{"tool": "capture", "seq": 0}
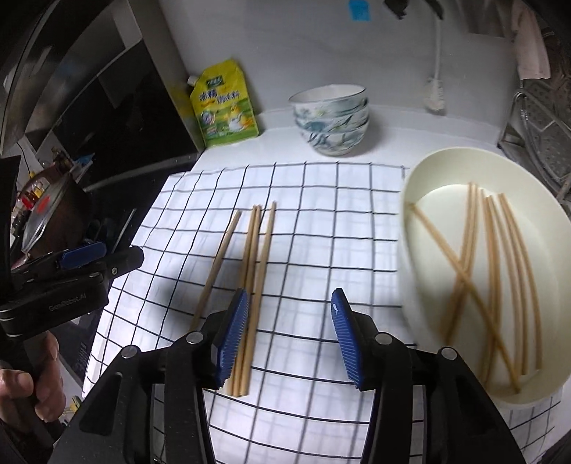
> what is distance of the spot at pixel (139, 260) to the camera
Depth: 15.8 centimetres.
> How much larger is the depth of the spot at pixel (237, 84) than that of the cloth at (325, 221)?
by 9.2 centimetres
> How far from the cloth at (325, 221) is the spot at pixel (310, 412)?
Around 21.5 centimetres, point to point.
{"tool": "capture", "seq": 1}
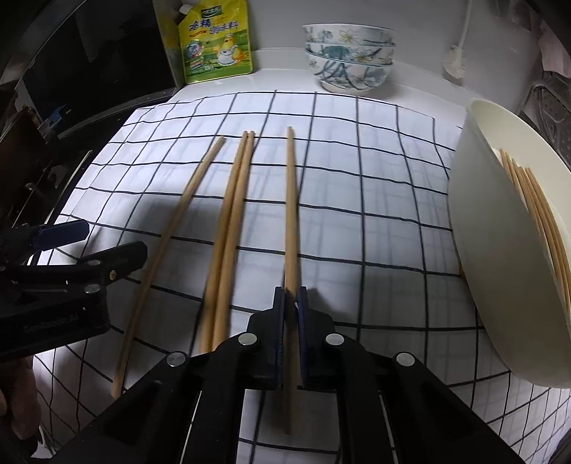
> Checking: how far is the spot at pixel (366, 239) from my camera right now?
14.5 centimetres, roughly.
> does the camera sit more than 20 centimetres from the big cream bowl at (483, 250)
no
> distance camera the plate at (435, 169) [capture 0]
It's 21.7 centimetres away.
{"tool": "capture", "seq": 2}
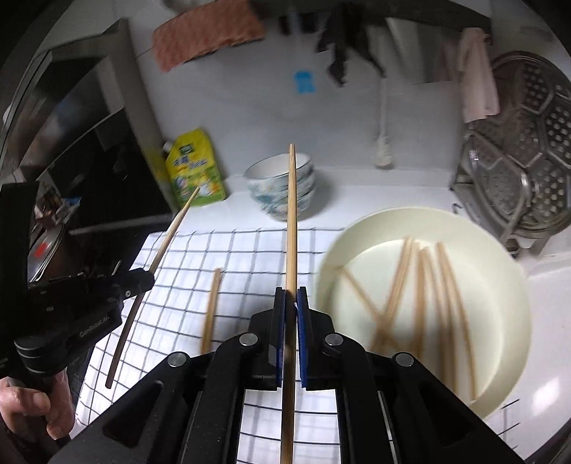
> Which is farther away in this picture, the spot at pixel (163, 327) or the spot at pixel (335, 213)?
The spot at pixel (335, 213) sits farther back.
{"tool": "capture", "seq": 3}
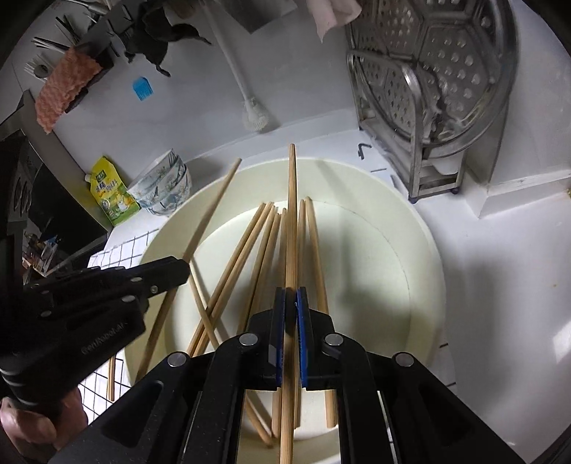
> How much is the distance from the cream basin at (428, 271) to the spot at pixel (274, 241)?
approx 16.1 centimetres
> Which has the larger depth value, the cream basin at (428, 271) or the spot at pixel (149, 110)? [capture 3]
The spot at pixel (149, 110), by depth.
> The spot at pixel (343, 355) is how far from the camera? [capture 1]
Roughly 6.4 centimetres.
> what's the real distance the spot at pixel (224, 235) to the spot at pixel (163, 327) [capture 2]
Close to 19.6 centimetres.
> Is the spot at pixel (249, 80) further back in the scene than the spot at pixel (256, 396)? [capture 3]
yes
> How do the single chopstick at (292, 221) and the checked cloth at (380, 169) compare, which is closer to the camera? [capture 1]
That's the single chopstick.
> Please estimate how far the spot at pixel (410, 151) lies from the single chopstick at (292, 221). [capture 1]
I get 14.7 centimetres.
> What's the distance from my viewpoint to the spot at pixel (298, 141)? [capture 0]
I'd estimate 40.1 centimetres.
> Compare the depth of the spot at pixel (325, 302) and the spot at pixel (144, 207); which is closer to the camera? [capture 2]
The spot at pixel (325, 302) sits closer.
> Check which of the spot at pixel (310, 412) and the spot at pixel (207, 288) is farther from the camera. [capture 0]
The spot at pixel (207, 288) is more distant.
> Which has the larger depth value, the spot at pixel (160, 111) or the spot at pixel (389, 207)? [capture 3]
The spot at pixel (160, 111).
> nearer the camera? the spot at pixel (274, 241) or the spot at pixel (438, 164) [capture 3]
The spot at pixel (438, 164), by the look of it.
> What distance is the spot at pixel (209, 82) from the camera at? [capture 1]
It's about 31.4 centimetres away.
